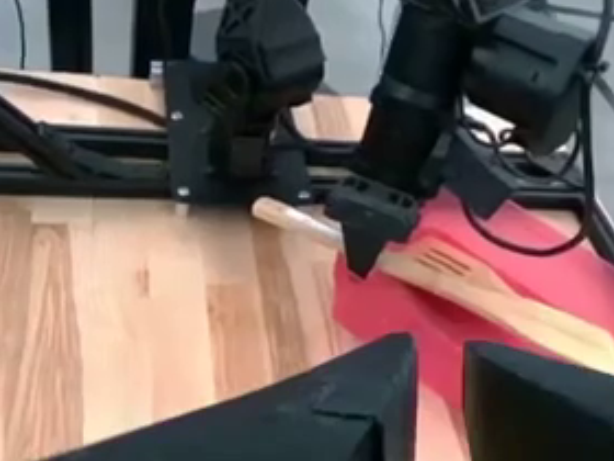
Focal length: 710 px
Guess how far the surface at x=286, y=181 is from the lens. Reply in plain English.
The depth is 66.6 centimetres.

How far does the camera sit from the surface at x=112, y=211? Reply in plain English.
I'd estimate 63.2 centimetres.

Which is the more distant of the surface at x=154, y=238 and the surface at x=584, y=42? Reply in plain English.
The surface at x=154, y=238, by depth.

